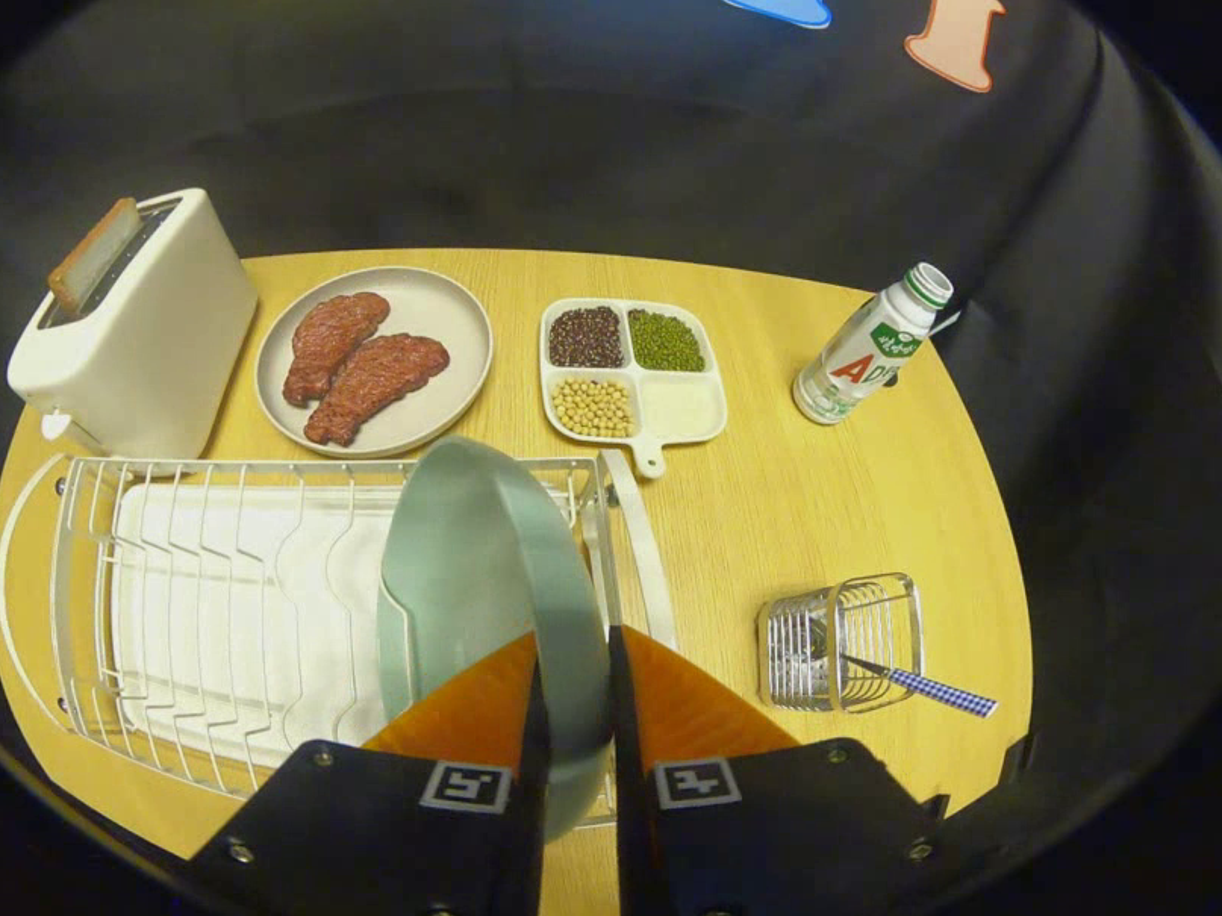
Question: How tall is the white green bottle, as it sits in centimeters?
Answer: It stands 19.4 cm high.

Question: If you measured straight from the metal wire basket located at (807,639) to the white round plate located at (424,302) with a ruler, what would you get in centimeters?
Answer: 43.3 cm

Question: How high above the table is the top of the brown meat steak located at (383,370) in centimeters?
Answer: It reaches 1.9 cm.

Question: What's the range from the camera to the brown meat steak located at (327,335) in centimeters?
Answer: 37.5 cm.

